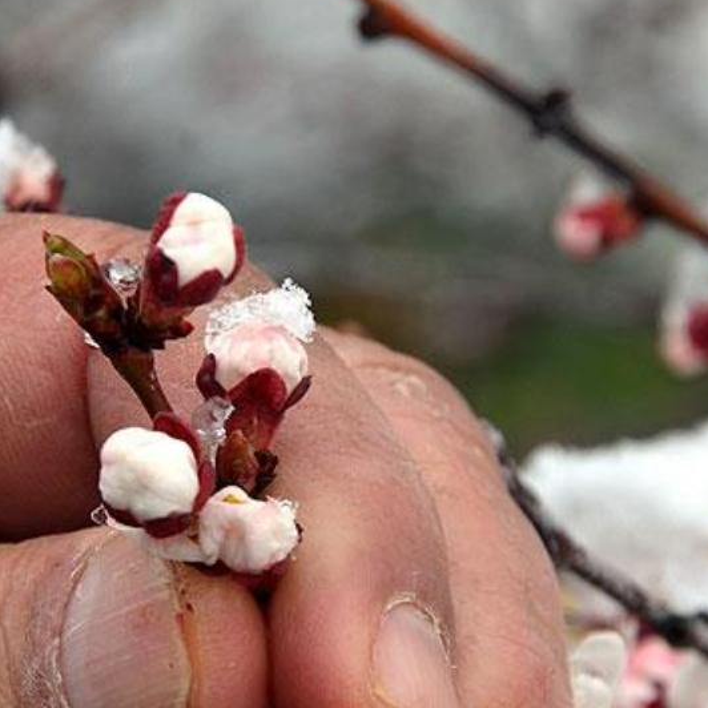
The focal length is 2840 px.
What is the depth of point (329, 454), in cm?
19.1
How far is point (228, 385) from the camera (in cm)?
17.6
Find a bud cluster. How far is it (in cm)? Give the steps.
Position in the image: (232, 379)
Opposite edges: (165, 201), (248, 582)
Apparent size = √((248 − 165)² + (582 − 201)²) = 390 px
True size ≈ 2.4 cm
Distance = focal length × true size ÷ apparent size = 2840 × 2.4 ÷ 390 = 17.5 cm
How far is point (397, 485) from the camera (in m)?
0.19
